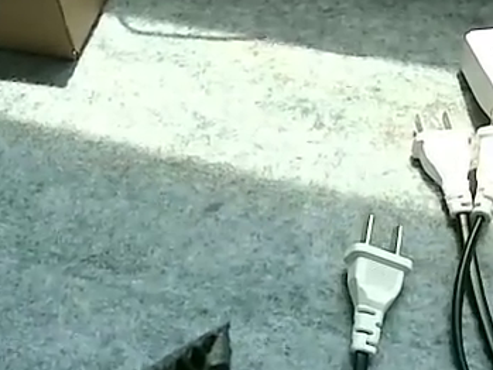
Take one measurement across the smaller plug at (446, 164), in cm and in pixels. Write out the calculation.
Real size ≈ 2.0 cm
Edges: (420, 164), (471, 164)
Apparent size = 471 − 420 = 51 px
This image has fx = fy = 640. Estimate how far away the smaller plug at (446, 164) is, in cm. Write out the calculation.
Depth = focal length × real size ÷ apparent size = 640 × 2.0 ÷ 51 = 25.1 cm
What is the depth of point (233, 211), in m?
0.256
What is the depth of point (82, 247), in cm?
24.7
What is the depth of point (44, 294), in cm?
23.6
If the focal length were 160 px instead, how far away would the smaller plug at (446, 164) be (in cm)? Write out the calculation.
Depth = focal length × real size ÷ apparent size = 160 × 2.0 ÷ 51 = 6.3 cm
